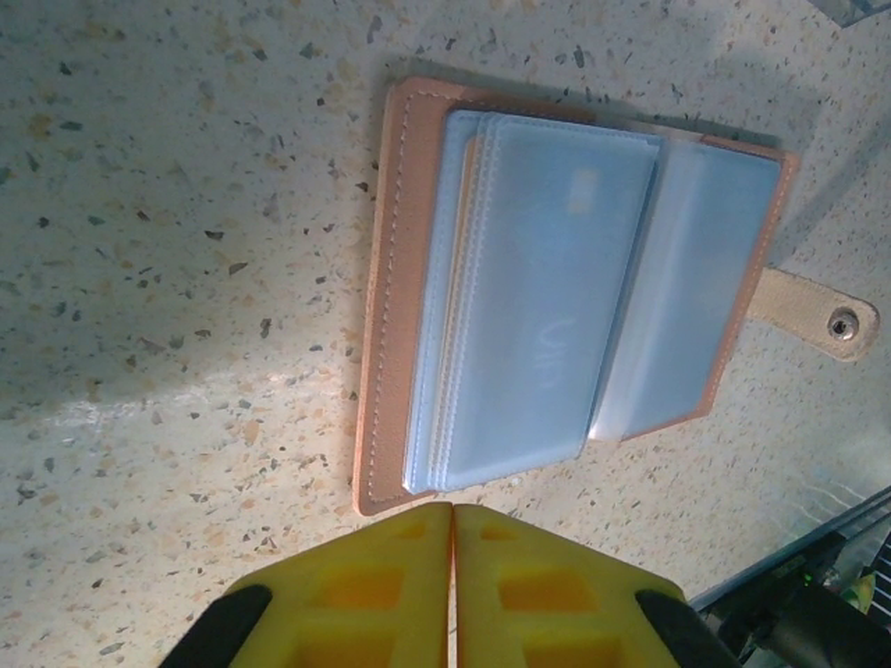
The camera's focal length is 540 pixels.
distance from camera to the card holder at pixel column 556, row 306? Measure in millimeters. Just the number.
141
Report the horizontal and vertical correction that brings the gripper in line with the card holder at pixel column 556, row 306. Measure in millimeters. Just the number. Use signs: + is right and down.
[+26, -15]
